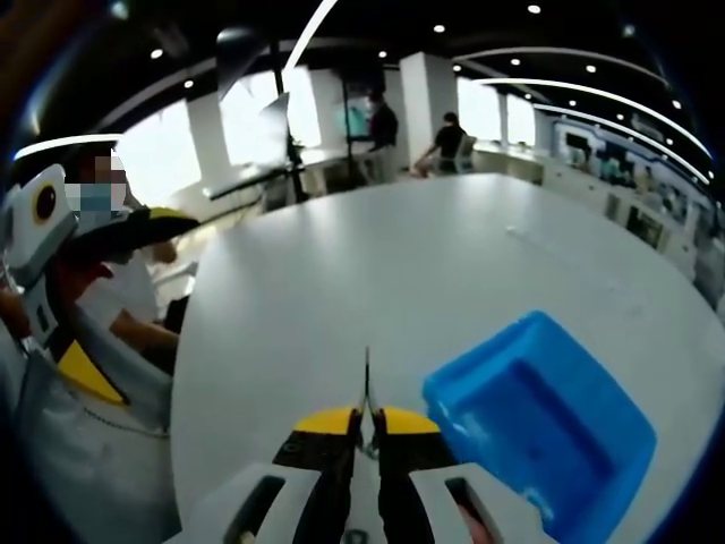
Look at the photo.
What's the camera depth reading for the surface at (520, 146)?
(A) 3.34m (B) 8.01m (C) 5.18m
A
Check: the surface at (466, 159) nearer than 3.2m to camera?
(A) No (B) Yes
B
Of the surface at (177, 194) and the surface at (306, 315), which lies nearer to the camera?
(A) the surface at (306, 315) (B) the surface at (177, 194)
A
